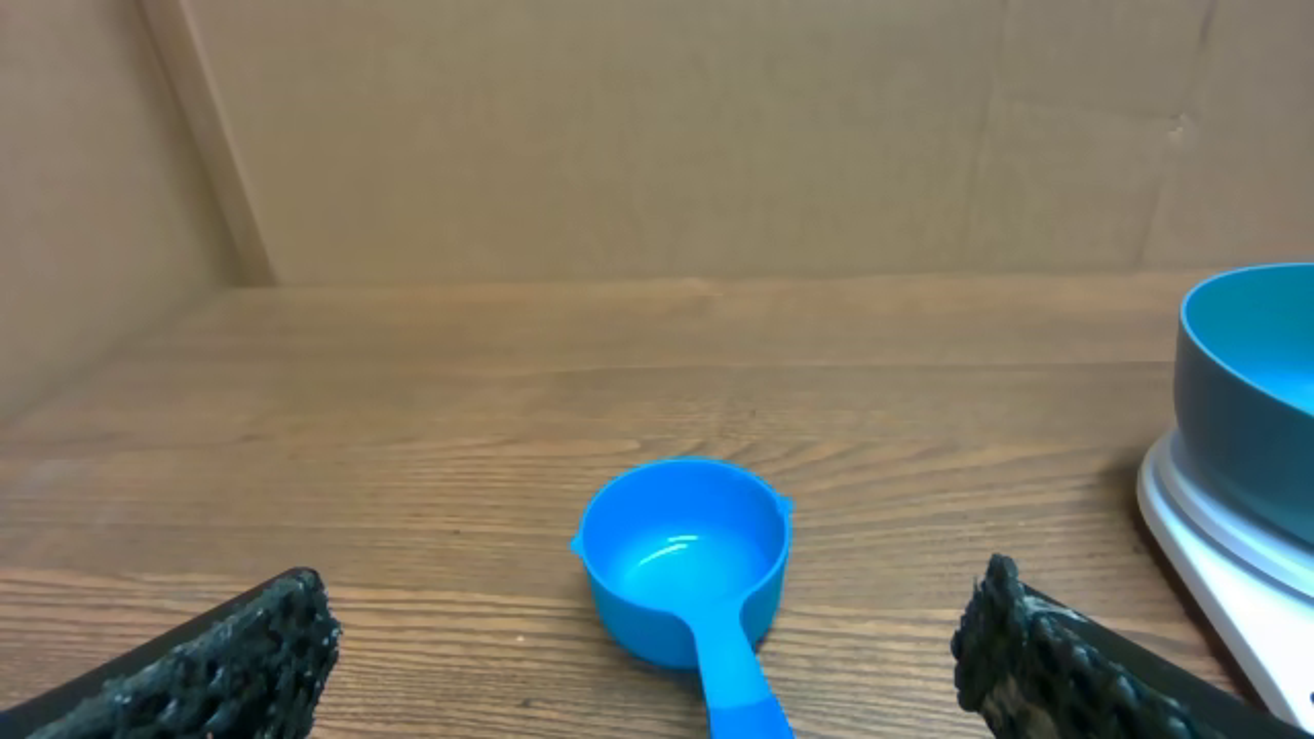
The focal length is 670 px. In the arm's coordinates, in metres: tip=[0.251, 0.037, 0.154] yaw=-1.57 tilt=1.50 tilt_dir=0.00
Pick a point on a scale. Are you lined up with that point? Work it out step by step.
Scale: at (1243, 565)
Spot straight below the gripper: below the picture
Offset right in the picture ≈ 0.228 m
Offset up in the picture ≈ 0.125 m
Picture right, in the arm's axes = (cos(yaw), sin(yaw)) = (cos(-1.57), sin(-1.57)) = (0.001, -1.000)
Picture up, in the arm's axes = (-sin(yaw), cos(yaw)) = (1.000, 0.001)
Move = offset right × picture right + offset up × picture up = 0.228 × (0.001, -1.000) + 0.125 × (1.000, 0.001) = (0.125, -0.228) m
New position = tip + move = (0.251, 0.037) + (0.125, -0.228) = (0.376, -0.191) m
Length of the move = √(0.125² + (-0.228)²) = 0.260 m
Lined up (within 0.02 m)? 0.260 ≥ 0.02, so no
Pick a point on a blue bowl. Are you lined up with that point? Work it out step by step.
Blue bowl: at (1243, 382)
Spot straight below the gripper: below the picture
Offset right in the picture ≈ 0.212 m
Offset up in the picture ≈ 0.142 m
Picture right, in the arm's axes = (cos(yaw), sin(yaw)) = (cos(-1.57), sin(-1.57)) = (0.001, -1.000)
Picture up, in the arm's axes = (-sin(yaw), cos(yaw)) = (1.000, 0.001)
Move = offset right × picture right + offset up × picture up = 0.212 × (0.001, -1.000) + 0.142 × (1.000, 0.001) = (0.142, -0.212) m
New position = tip + move = (0.251, 0.037) + (0.142, -0.212) = (0.393, -0.175) m
Length of the move = √(0.142² + (-0.212)²) = 0.255 m
Lined up (within 0.02 m)? 0.255 ≥ 0.02, so no
